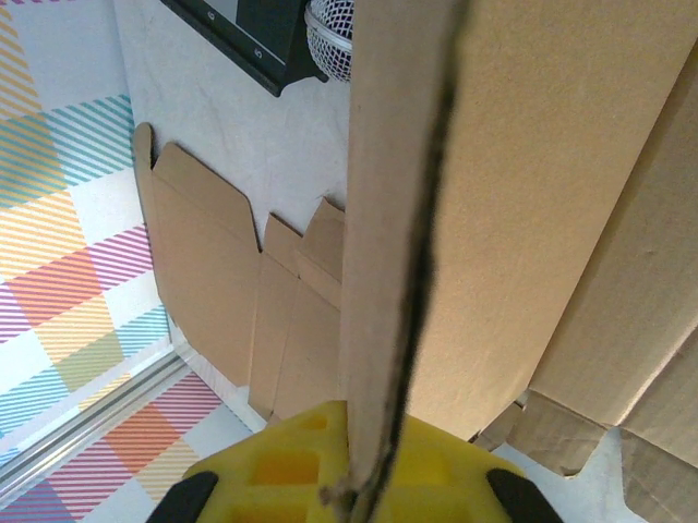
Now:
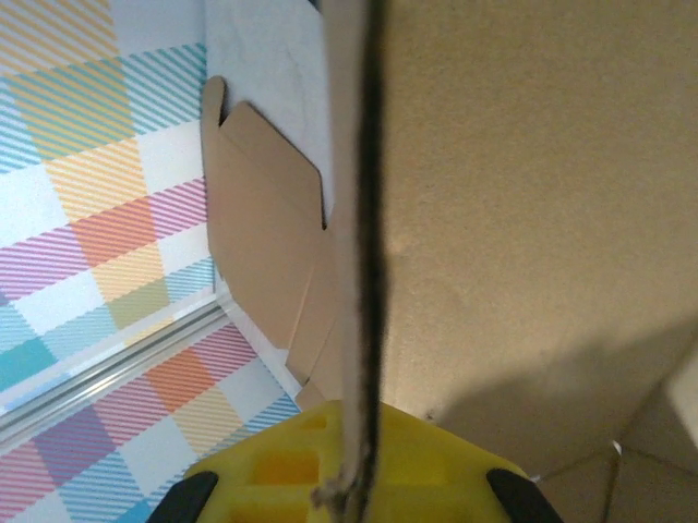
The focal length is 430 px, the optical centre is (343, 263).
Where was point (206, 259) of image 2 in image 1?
[158, 308]
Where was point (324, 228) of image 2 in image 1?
[260, 251]
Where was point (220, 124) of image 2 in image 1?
[152, 167]
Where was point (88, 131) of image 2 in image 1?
[17, 186]
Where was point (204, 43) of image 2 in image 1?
[127, 94]
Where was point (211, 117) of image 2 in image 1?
[143, 162]
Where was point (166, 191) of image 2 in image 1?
[106, 240]
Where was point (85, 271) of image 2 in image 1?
[27, 332]
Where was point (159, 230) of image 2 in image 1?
[104, 281]
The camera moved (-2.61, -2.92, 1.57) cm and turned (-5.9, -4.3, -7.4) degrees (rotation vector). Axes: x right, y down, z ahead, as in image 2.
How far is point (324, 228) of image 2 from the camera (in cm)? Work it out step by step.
In image 1: (260, 251)
Lens distortion: small
With the camera's turn undone = (260, 251) rotated by (5.9, 4.3, 7.4) degrees = (297, 198)
Parallax in y = 198 − 228 = -30 px
Pixels from centre = 198 − 263 = -65 px
Depth = (focal length × move down − pixels from centre × move ahead) ÷ parallax = (430 × (-2.92) − (-65) × 1.57) ÷ (-30) = (-1255.6 − (-102.05)) ÷ (-30) = -1153.55 ÷ (-30) = 38.5 cm
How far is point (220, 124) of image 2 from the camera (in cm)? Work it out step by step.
In image 1: (152, 167)
Lens distortion: small
With the camera's turn undone = (152, 167) rotated by (5.9, 4.3, 7.4) degrees = (201, 101)
Parallax in y = 101 − 124 = -23 px
Pixels from centre = 101 − 263 = -162 px
Depth = (focal length × move down − pixels from centre × move ahead) ÷ parallax = (430 × (-2.92) − (-162) × 1.57) ÷ (-23) = (-1255.6 − (-254.34)) ÷ (-23) = -1001.26 ÷ (-23) = 43.5 cm
